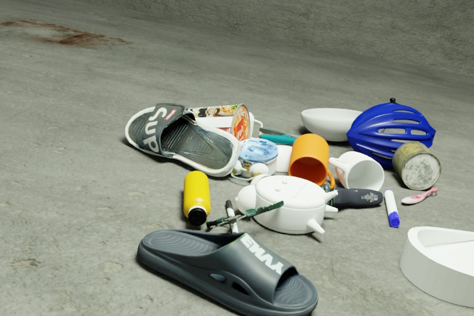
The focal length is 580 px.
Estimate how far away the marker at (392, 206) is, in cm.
111.5
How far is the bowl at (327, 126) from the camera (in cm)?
148.1
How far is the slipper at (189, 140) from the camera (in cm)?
113.2
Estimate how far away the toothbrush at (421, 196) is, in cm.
120.8
